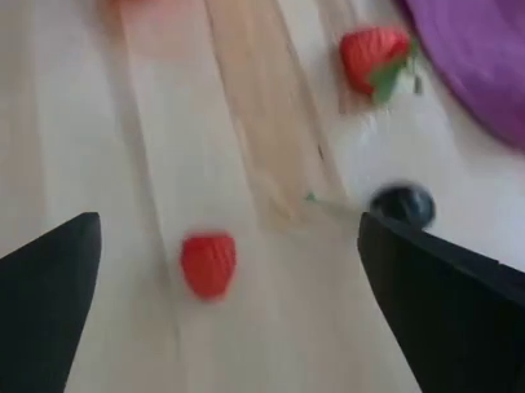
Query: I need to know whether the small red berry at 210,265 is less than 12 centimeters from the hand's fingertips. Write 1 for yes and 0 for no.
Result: 1
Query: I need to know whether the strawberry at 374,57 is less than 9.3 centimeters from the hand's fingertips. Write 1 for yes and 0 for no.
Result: 0
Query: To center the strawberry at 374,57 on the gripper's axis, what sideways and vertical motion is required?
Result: right: 7.0 centimeters; up: 3.0 centimeters
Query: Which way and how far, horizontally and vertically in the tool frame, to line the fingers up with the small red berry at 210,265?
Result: left: 0.8 centimeters; down: 4.2 centimeters
